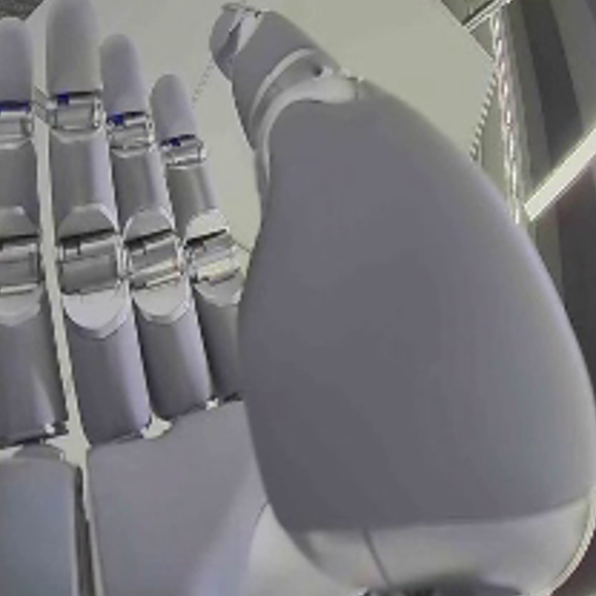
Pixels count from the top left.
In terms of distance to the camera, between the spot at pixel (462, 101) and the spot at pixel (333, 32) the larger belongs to the spot at pixel (462, 101).
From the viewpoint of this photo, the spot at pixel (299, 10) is 37 inches away.
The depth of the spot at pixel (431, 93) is 45 inches.
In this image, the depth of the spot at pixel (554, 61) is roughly 78 inches.
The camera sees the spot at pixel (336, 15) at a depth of 38 inches.
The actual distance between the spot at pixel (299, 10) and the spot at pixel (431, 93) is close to 20 inches.
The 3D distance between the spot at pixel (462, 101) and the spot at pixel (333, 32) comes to 21 inches.
